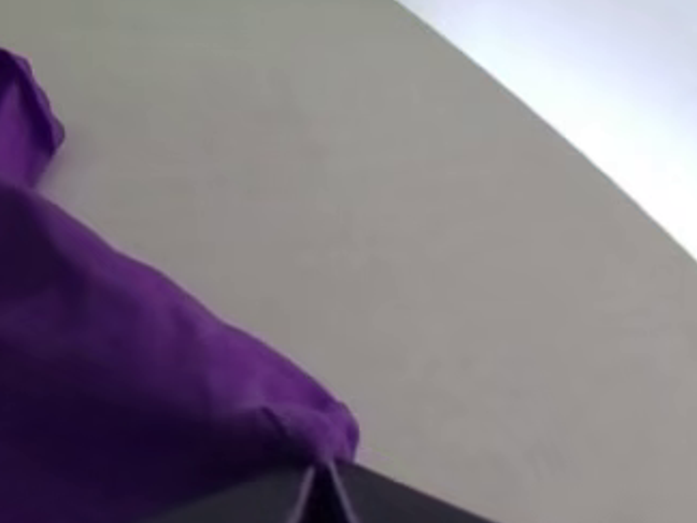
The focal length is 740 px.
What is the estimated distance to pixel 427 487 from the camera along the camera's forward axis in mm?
267

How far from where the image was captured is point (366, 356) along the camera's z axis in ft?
1.004

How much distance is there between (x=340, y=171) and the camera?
387 mm

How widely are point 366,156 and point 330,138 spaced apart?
0.076 ft

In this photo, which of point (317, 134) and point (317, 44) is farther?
point (317, 44)

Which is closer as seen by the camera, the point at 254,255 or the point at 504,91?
the point at 254,255

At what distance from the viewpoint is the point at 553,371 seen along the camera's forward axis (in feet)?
1.028

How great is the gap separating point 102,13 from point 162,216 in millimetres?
217

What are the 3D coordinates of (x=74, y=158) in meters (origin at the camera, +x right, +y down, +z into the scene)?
(-0.144, -0.055, 0.370)

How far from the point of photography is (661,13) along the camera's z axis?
42.6cm

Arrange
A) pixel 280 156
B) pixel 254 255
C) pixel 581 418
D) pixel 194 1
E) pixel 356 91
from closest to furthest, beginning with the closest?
pixel 581 418, pixel 254 255, pixel 280 156, pixel 356 91, pixel 194 1

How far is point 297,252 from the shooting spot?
1.121 ft

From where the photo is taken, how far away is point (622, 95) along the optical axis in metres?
0.478

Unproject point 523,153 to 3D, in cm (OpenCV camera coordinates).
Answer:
(10.2, -6.3, 41.9)

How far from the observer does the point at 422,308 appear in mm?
329

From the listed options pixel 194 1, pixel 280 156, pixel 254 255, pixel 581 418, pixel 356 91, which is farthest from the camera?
pixel 194 1

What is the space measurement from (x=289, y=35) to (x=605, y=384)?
0.306m

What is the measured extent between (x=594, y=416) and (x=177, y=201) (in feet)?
0.719

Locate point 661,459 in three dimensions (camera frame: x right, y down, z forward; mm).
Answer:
(134, 83, 287)

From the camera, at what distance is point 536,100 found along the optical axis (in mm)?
547

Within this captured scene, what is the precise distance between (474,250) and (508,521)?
14.1cm

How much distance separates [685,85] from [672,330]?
18.2cm
